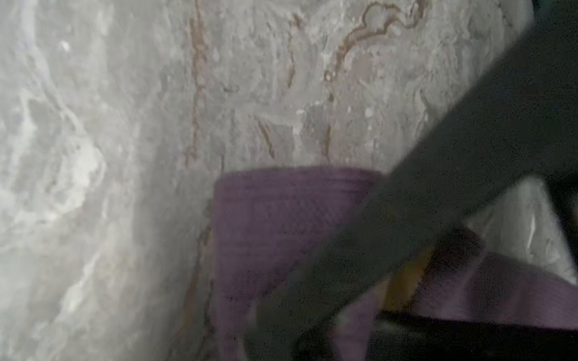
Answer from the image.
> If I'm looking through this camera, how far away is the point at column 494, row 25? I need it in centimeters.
Its depth is about 17.0 centimeters.
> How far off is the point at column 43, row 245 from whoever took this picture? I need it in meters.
Estimated at 0.077 meters.
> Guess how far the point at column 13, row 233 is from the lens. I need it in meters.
Estimated at 0.074 meters.
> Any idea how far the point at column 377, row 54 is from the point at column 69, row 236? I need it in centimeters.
I'd say 11.1 centimeters.
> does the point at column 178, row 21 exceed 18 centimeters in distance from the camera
No.
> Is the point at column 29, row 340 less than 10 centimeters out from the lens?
Yes.
